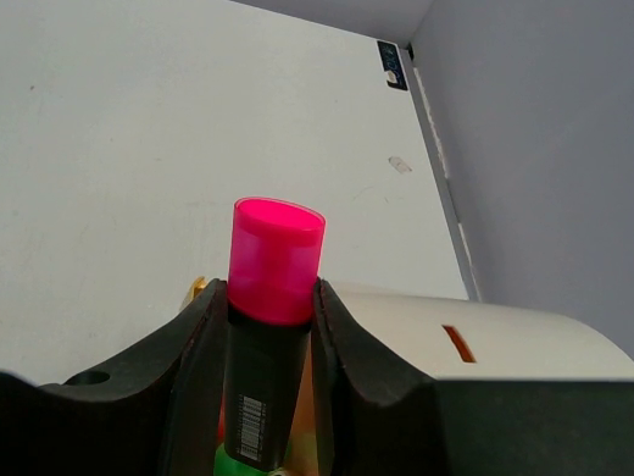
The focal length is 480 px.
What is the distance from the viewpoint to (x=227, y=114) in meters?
0.572

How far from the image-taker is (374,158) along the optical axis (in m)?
0.628

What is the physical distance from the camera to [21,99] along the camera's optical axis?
477 millimetres

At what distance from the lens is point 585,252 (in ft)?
1.566

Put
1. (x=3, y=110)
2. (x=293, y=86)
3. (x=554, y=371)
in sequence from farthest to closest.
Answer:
1. (x=293, y=86)
2. (x=3, y=110)
3. (x=554, y=371)

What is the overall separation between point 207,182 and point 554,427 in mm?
500

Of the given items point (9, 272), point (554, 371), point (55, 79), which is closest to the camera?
point (554, 371)

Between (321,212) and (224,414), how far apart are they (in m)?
0.397

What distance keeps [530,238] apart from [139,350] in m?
0.532

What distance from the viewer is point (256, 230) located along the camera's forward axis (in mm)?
127

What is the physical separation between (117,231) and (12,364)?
144 millimetres

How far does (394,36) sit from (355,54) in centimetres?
14.5

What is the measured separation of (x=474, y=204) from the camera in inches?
25.17

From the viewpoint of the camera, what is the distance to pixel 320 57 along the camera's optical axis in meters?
0.700

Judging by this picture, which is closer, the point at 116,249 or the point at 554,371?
the point at 554,371

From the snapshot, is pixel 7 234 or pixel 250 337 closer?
pixel 250 337

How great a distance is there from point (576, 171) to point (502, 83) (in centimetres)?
17.7

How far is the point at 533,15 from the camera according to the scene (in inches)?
22.92

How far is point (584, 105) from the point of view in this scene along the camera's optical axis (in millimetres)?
502

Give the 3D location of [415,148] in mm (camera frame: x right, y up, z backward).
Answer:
(135, 124, -670)

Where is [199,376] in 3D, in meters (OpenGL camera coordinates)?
(-0.022, -0.026, -0.088)

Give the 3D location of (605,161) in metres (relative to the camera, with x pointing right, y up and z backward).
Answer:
(0.278, 0.073, -0.471)
